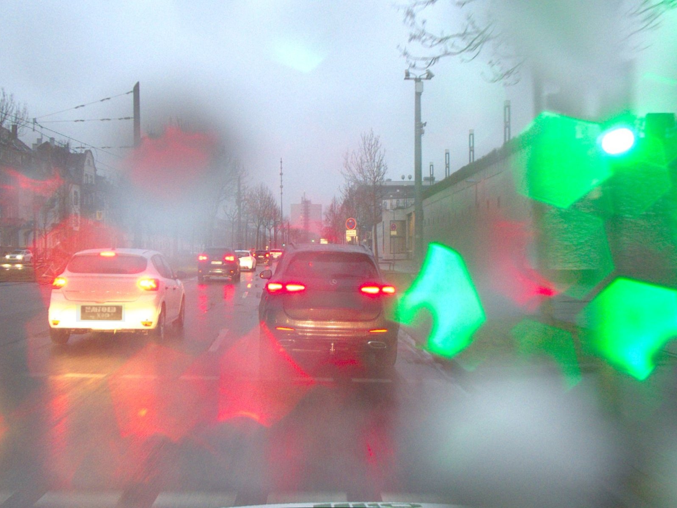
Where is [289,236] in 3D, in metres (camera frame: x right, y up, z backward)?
(-0.59, 0.20, -8.15)

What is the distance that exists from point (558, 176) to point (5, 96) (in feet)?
103

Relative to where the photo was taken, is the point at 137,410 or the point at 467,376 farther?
the point at 137,410

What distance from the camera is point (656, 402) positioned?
6.60 m

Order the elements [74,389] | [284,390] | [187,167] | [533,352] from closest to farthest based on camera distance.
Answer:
1. [284,390]
2. [533,352]
3. [74,389]
4. [187,167]

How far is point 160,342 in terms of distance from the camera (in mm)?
10302

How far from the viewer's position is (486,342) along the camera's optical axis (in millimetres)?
10055

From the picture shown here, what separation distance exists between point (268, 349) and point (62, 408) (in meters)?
3.75

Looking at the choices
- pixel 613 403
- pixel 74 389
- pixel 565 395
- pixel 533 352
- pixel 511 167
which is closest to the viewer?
pixel 613 403

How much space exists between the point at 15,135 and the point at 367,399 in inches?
1541

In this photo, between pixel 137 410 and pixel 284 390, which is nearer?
pixel 284 390

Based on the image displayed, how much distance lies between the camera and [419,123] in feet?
83.3

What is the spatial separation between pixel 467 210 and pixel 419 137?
67.9 feet

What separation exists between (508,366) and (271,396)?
2913mm

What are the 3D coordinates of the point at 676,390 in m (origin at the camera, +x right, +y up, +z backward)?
(3.46, -1.33, -7.04)

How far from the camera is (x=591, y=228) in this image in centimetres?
2965

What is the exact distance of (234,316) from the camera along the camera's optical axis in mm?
8022

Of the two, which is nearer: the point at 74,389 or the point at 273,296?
the point at 273,296

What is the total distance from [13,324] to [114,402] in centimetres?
179

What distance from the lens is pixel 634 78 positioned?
5.96m

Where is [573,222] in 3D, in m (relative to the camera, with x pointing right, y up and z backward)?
(10.00, 1.26, -29.14)

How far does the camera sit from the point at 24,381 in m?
9.75

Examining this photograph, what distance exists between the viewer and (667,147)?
1171 inches
